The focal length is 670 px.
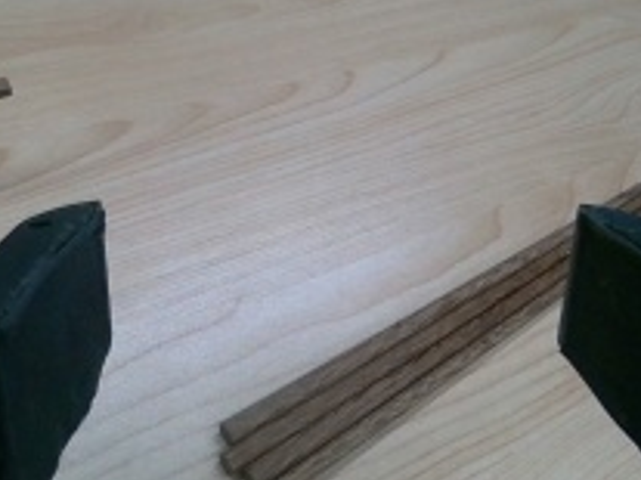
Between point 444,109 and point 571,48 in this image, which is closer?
point 444,109

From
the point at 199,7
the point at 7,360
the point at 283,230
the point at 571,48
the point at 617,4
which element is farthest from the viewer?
the point at 617,4

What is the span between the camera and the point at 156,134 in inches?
10.58

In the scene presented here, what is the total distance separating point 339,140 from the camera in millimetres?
299

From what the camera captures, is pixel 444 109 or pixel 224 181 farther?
pixel 444 109

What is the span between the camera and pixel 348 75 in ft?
1.079

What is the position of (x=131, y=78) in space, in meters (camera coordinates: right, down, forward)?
(-0.082, -0.070, 0.284)

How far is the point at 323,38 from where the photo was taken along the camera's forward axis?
13.43 inches

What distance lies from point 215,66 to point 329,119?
0.058 metres

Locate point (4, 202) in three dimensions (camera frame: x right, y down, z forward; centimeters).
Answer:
(-11.2, -1.3, 22.9)

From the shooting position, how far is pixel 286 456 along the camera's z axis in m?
0.202

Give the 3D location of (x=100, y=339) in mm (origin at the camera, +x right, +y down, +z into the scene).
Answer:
(-30, 14, 90)

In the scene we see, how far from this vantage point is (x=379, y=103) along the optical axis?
1.059 ft

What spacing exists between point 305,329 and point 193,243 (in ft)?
0.168

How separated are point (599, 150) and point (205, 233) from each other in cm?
21.7

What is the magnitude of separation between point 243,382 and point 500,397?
0.093m

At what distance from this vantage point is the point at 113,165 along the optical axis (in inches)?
9.97

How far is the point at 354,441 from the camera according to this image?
21.2cm

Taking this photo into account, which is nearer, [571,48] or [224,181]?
[224,181]

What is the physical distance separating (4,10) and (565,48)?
0.310 metres

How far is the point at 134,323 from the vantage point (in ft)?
0.717

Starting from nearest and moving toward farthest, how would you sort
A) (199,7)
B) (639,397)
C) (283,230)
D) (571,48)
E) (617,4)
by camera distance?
(639,397) < (283,230) < (199,7) < (571,48) < (617,4)

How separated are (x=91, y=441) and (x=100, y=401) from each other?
1.2 cm
